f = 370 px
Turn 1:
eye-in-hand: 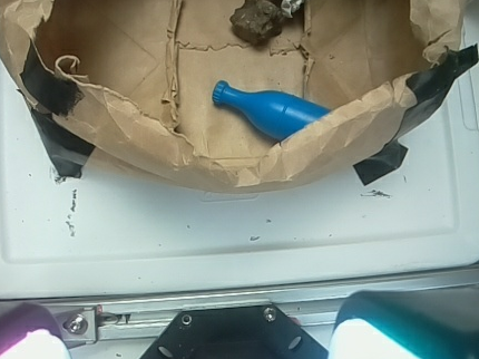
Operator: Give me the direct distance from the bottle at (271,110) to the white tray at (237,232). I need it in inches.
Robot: 3.7 inches.
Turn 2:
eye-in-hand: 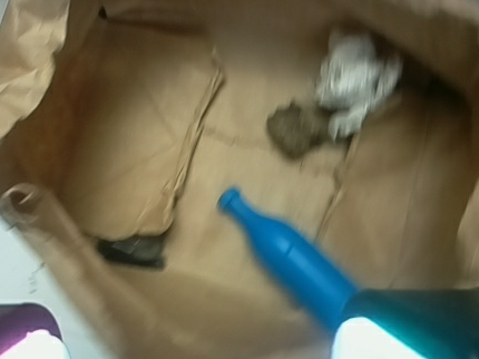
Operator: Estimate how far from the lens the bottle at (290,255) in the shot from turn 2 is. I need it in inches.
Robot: 9.0 inches.
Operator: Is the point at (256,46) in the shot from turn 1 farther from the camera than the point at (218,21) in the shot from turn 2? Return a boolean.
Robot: True
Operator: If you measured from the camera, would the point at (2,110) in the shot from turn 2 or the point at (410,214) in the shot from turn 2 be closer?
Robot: The point at (2,110) in the shot from turn 2.
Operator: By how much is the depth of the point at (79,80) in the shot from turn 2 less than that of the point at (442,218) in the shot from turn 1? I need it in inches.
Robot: 1.8 inches.
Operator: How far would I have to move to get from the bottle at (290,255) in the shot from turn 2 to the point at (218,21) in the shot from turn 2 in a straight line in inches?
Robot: 6.6 inches.
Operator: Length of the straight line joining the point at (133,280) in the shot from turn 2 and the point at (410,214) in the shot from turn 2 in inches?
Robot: 7.5 inches.
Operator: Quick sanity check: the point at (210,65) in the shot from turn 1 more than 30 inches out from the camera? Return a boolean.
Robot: False
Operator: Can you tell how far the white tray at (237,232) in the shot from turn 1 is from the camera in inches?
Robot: 11.1 inches.
